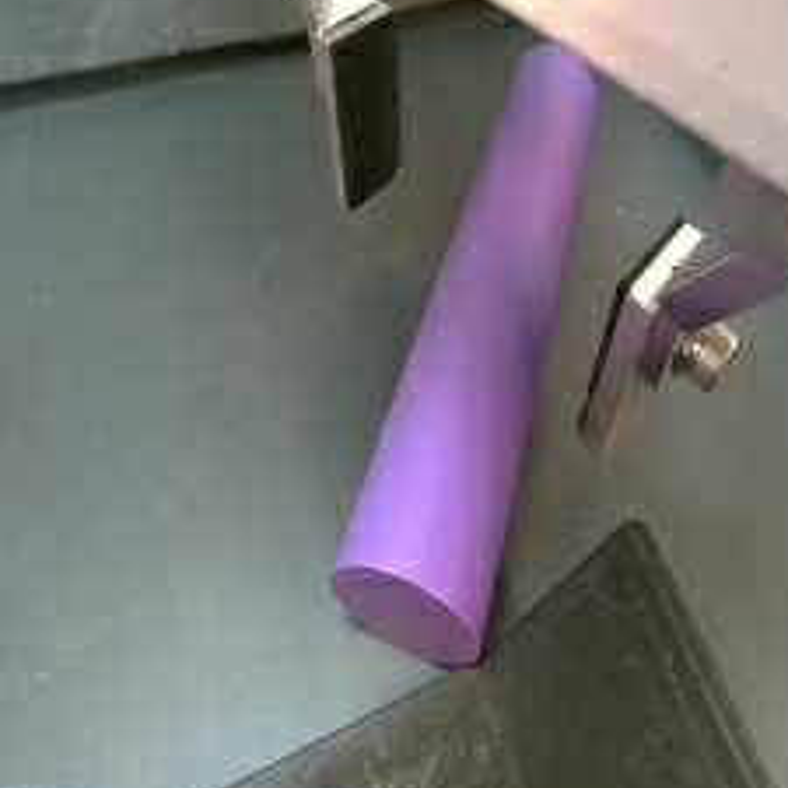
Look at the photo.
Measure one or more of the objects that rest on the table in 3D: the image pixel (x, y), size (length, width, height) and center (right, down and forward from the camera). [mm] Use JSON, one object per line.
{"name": "purple cylinder", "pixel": [425, 530], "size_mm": [145, 30, 32], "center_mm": [29, -19, 150]}

